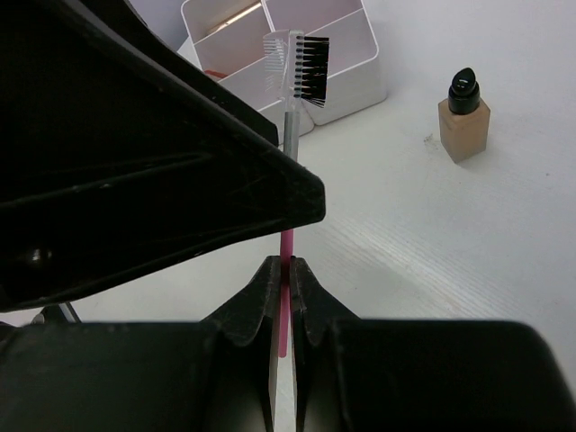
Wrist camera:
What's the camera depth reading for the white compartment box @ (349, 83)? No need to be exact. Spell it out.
Thirty-seven centimetres.

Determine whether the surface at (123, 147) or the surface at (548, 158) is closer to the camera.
The surface at (123, 147).

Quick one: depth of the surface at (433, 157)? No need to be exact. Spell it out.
Thirty-six centimetres.

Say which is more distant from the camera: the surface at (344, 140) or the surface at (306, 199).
The surface at (344, 140).

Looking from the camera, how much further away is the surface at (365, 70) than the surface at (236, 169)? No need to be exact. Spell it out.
Twenty-seven centimetres.

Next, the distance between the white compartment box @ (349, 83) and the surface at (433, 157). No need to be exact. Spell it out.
Twelve centimetres.

